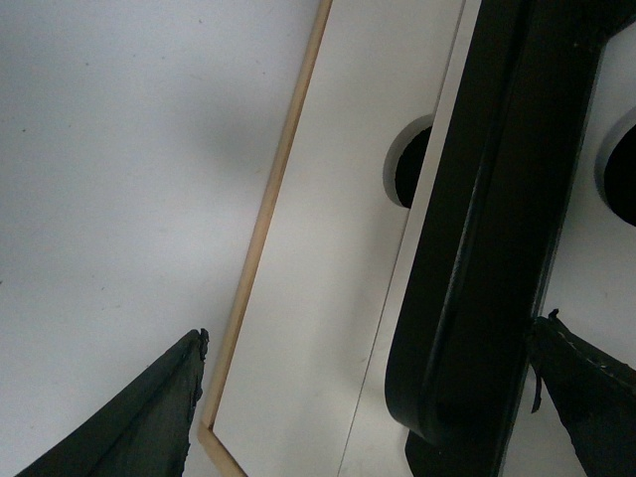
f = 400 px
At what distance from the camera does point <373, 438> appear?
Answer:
About 5.5 inches
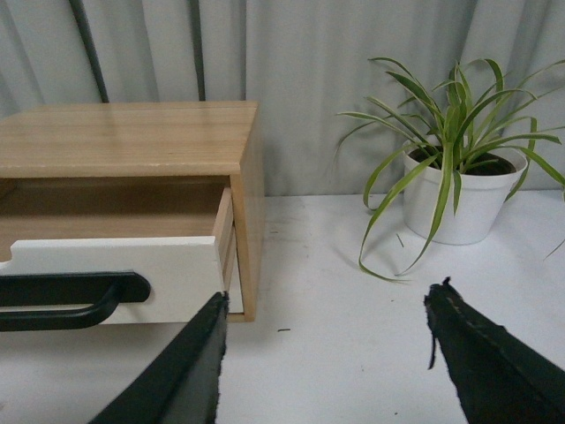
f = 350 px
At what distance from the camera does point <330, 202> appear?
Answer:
About 27.7 inches
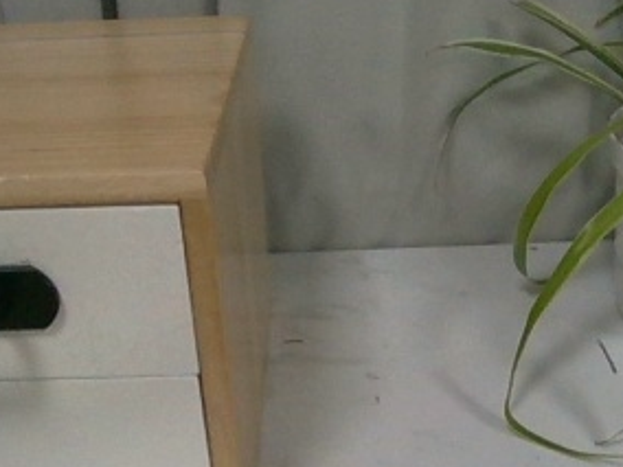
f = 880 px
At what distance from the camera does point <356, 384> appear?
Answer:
About 22.1 inches
